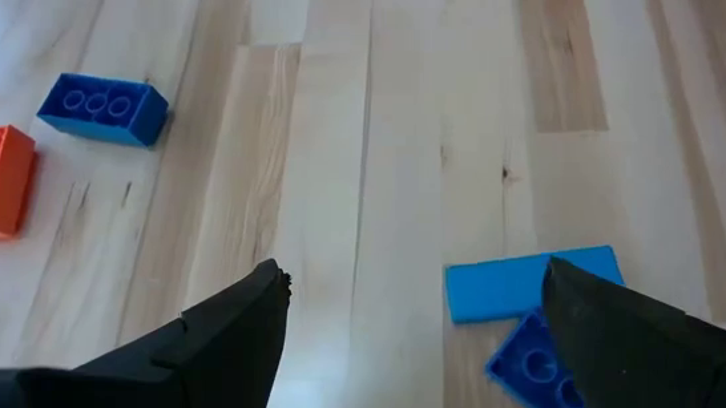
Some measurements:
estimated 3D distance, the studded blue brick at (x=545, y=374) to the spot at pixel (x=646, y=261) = 80 mm.
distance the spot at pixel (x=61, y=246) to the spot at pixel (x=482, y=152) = 241 mm.
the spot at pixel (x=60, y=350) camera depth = 221 mm.
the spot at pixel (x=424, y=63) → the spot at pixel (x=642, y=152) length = 130 mm.
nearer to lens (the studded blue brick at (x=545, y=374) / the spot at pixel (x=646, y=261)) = The studded blue brick at (x=545, y=374).
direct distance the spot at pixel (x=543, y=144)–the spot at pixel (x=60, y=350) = 274 mm.
